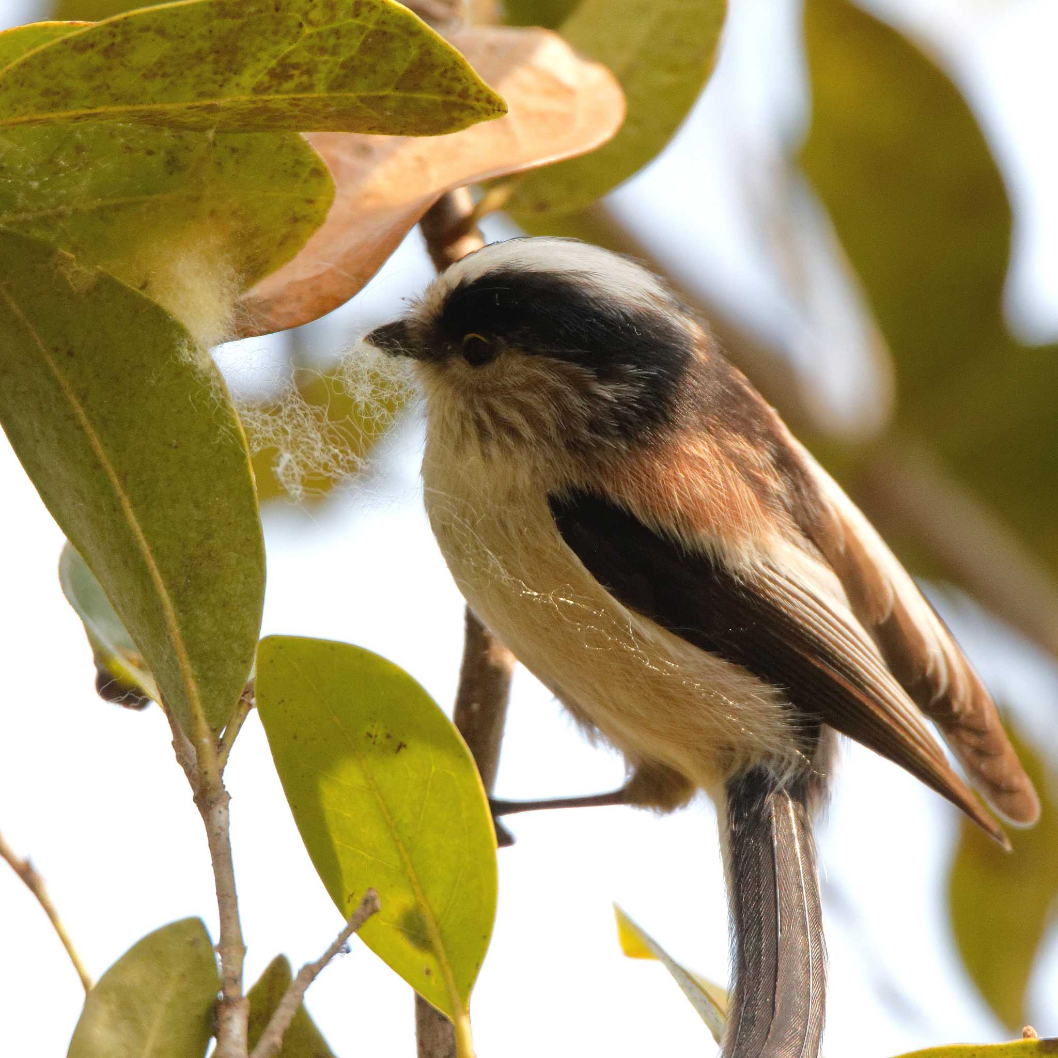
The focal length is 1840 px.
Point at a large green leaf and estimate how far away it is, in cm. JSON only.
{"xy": [386, 807], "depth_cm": 16.7}
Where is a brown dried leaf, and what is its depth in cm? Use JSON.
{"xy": [438, 166], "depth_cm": 18.5}
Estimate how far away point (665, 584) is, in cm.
20.1
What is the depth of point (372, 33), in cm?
14.4
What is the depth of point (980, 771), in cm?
22.9
